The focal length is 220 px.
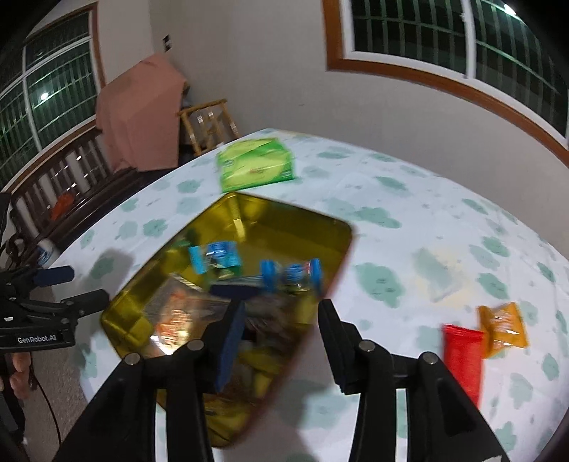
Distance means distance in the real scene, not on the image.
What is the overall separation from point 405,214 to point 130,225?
0.483m

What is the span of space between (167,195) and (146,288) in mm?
262

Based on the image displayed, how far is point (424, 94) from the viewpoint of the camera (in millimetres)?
674

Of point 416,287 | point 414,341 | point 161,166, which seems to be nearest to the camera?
point 414,341

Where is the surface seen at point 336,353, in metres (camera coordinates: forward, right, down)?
(0.076, 0.022, 0.042)

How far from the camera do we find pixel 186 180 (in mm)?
435

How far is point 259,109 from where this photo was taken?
4.390 ft

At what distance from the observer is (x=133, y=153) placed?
4.873 ft

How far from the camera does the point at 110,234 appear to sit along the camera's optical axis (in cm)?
33.1

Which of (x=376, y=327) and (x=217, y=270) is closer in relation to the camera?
(x=376, y=327)

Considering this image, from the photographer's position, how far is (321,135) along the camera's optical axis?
118.8cm

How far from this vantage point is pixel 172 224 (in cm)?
32.8

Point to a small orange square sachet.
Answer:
(503,328)

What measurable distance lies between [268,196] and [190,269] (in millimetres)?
177

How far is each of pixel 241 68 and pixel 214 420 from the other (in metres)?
1.796

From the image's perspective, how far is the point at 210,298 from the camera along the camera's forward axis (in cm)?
18.4

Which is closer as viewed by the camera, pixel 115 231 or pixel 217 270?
pixel 217 270

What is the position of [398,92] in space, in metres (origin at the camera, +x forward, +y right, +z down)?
(0.755, 0.573, -0.746)
